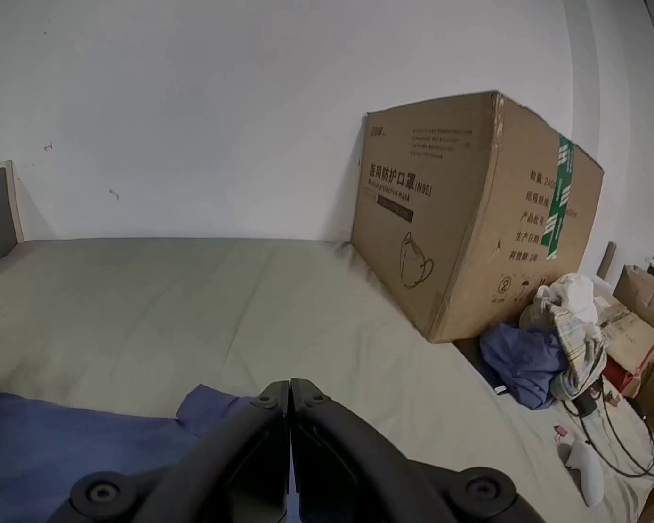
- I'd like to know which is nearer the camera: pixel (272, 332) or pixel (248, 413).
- pixel (248, 413)
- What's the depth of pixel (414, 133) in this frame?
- 59.7 centimeters
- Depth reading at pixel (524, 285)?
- 51.9 centimeters
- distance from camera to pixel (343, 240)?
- 106.5 centimeters
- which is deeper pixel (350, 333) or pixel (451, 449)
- pixel (350, 333)
